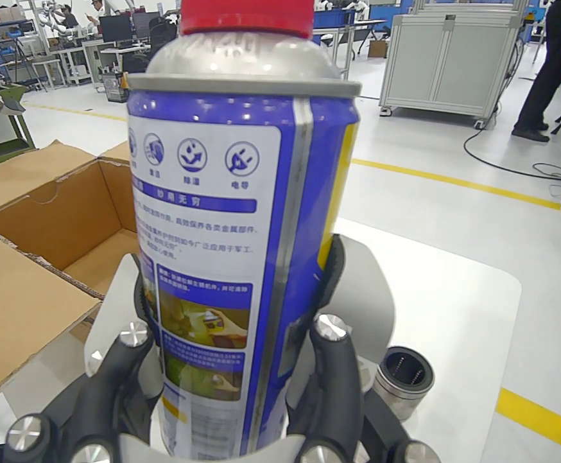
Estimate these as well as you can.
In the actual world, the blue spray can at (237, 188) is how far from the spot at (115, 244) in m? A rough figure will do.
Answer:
Approx. 0.6 m.
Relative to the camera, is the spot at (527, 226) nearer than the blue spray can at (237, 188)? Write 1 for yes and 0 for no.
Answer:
0
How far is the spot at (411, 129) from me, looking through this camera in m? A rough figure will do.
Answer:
Approx. 3.1 m.
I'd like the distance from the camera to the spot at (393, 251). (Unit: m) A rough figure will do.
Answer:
Approx. 0.6 m.
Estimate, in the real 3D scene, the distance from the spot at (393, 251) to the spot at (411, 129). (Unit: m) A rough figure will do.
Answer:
Approx. 2.9 m.
